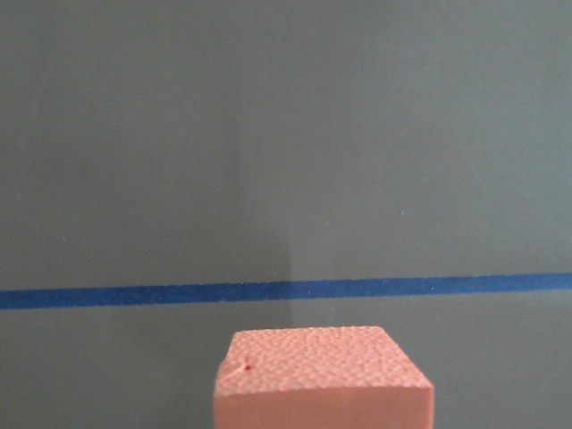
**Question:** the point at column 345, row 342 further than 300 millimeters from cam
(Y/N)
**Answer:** N.

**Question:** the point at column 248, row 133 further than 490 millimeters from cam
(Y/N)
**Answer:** N.

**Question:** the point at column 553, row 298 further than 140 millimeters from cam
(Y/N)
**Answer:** Y.

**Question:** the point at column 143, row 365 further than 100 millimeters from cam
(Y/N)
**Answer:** Y.

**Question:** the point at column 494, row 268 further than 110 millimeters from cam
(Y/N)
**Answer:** Y.

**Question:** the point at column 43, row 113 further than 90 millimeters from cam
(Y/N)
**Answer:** Y.

